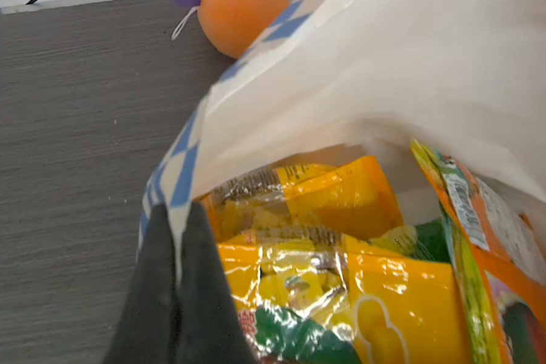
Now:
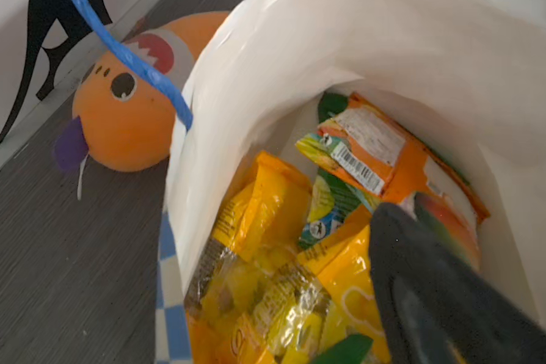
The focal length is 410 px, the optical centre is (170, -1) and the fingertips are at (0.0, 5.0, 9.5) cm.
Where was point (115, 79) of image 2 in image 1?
out of view
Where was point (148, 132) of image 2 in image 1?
[247, 13]
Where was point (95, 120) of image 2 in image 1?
out of view
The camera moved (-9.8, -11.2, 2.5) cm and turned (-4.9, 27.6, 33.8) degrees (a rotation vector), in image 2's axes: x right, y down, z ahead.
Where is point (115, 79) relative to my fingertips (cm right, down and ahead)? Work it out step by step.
Same point in image 1: out of view, so can't triangulate
Depth by eye: about 35.0 cm
Right of the camera: about -4.7 cm
Down from the camera: about 6.5 cm
Offset = (right, down, depth) - fingertips = (-4.7, 6.5, 35.0) - (0.0, 5.0, 9.5) = (-4.7, 1.5, 25.5) cm
Between the fingers? no
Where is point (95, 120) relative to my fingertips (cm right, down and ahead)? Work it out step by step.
Same point in image 1: out of view, so can't triangulate
Depth by eye: about 34.3 cm
Right of the camera: about -6.3 cm
Down from the camera: about 9.5 cm
Offset = (right, down, depth) - fingertips = (-6.3, 9.5, 34.3) - (0.0, 5.0, 9.5) = (-6.3, 4.5, 24.8) cm
Between the fingers? no
